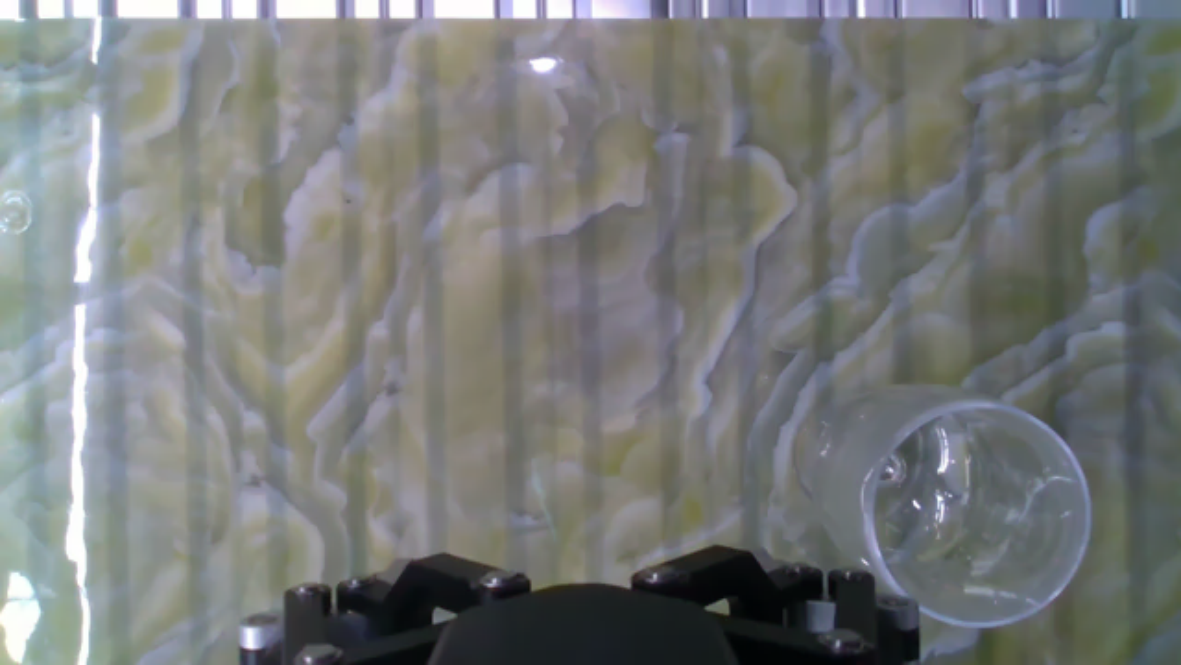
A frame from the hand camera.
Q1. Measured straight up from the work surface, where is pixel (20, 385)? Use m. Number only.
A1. 0.000

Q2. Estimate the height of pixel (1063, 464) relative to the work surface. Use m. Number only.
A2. 0.128

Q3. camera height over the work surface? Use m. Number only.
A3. 0.424

